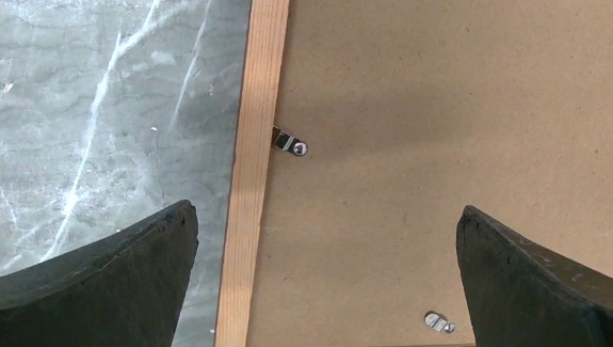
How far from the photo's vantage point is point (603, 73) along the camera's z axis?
232 mm

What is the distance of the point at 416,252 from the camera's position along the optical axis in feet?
0.811

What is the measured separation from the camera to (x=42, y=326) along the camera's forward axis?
7.7 centimetres

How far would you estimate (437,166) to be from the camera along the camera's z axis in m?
0.233

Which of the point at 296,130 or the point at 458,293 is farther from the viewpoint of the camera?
the point at 458,293

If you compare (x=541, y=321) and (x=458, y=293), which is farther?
(x=458, y=293)

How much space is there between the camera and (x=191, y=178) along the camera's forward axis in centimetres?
21.4

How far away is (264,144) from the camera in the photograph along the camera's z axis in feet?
0.675

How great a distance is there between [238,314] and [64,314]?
6.09 inches

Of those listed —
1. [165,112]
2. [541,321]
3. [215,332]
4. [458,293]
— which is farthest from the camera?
[458,293]

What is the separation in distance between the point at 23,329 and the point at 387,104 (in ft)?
0.577

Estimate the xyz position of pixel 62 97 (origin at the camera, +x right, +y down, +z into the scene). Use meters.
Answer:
(-0.099, -0.031, 0.193)

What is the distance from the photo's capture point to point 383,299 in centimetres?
25.3

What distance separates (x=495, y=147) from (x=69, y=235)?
0.685 ft

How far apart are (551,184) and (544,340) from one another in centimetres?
19.0

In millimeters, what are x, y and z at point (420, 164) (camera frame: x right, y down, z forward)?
(59, -4, 231)

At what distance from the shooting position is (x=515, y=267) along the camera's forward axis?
9.5 centimetres

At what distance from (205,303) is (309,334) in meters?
0.059

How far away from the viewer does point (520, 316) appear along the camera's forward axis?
3.65 inches

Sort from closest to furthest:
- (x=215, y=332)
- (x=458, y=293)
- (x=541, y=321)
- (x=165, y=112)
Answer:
(x=541, y=321) → (x=165, y=112) → (x=215, y=332) → (x=458, y=293)

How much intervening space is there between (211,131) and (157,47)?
0.041m

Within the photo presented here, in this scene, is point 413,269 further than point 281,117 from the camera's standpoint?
Yes

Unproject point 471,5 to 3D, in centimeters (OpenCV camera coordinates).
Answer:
(7.8, -7.9, 20.9)
